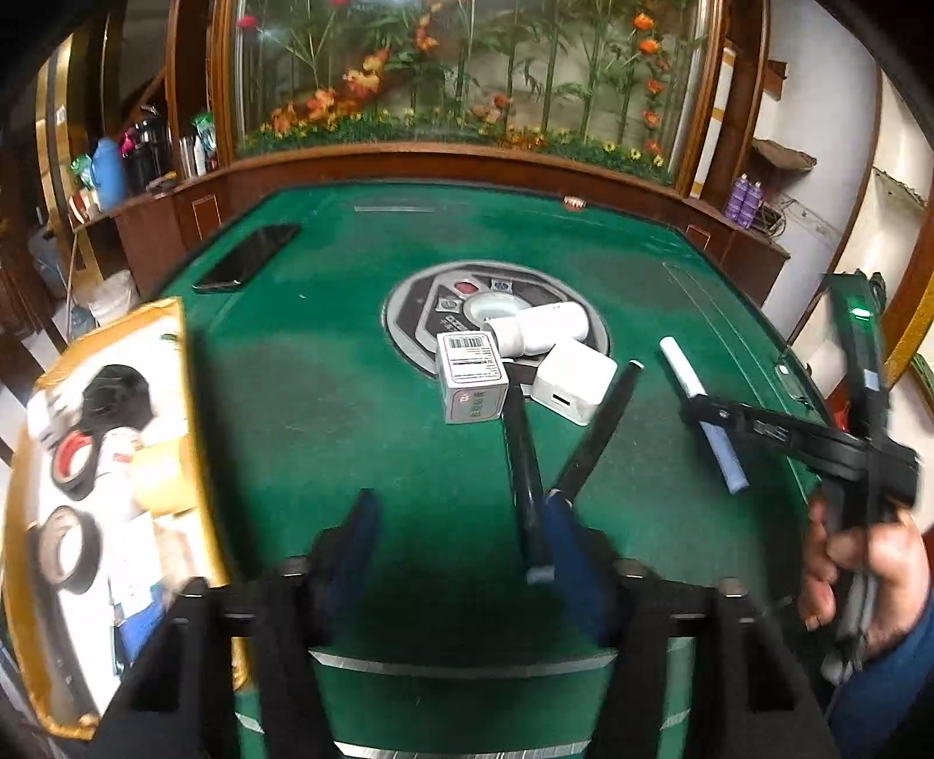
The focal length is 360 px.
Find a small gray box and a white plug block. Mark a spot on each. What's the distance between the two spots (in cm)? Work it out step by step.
Small gray box: pixel (473, 379), depth ≈ 19.7 cm
White plug block: pixel (575, 376), depth ≈ 22.1 cm
Offset across the image ≈ 6.7 cm
Depth offset = 22.1 - 19.7 = 2.4 cm
Distance = √(offset across the image² + depth offset²) = √(6.7² + 2.4²) = 7.1 cm
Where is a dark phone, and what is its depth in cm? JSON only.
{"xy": [248, 256], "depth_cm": 33.8}
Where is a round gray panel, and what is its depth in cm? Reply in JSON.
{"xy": [409, 309], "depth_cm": 29.3}
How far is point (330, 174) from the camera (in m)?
1.023
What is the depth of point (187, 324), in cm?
26.6
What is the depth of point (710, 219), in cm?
101.3
